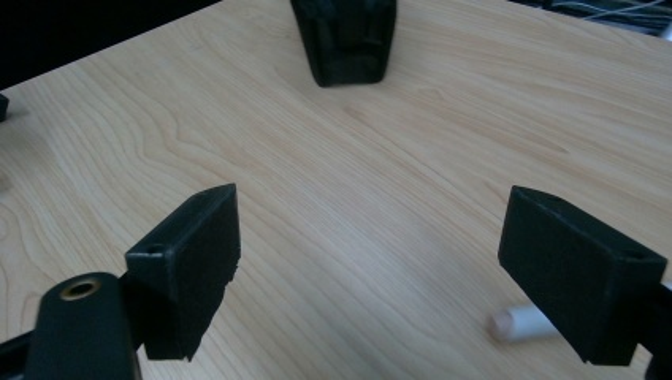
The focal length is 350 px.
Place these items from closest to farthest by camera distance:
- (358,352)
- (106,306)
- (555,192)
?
(106,306)
(358,352)
(555,192)

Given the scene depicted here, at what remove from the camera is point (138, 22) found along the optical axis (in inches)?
17.94

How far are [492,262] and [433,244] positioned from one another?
0.098 ft

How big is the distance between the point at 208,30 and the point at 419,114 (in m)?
0.26

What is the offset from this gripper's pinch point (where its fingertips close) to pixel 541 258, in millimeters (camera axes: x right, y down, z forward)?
(42, 9, -29)

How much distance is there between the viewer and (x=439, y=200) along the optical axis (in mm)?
203

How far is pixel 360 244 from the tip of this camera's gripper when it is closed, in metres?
0.08

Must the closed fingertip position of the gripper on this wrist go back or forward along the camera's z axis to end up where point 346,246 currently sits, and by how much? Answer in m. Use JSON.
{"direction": "forward", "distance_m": 0.075}

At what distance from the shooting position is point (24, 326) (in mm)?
170

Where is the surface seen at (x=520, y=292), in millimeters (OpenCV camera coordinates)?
(89, 49, 164)

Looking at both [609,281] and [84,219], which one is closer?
[609,281]

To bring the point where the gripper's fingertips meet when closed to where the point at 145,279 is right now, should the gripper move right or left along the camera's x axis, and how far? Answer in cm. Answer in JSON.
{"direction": "left", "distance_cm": 4.5}

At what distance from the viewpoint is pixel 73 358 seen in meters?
0.05

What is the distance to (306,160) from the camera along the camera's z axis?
0.23 meters

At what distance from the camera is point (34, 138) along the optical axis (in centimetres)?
26.9

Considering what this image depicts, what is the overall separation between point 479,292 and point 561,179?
9.7cm

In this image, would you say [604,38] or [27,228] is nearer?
[27,228]

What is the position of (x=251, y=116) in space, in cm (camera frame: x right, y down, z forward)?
(-6.5, -5.8, 26.7)

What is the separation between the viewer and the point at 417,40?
327mm

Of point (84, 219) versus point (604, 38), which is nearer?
point (84, 219)

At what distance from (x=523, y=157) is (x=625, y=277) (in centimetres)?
17.4

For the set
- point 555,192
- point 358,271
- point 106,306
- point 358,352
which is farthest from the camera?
point 555,192

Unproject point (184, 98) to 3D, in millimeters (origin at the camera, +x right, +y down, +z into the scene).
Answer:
(-127, -78, 290)

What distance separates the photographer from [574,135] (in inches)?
9.06

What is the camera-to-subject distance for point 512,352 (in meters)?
0.15

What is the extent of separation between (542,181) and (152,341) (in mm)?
216

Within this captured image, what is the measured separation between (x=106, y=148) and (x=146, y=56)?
0.14 m
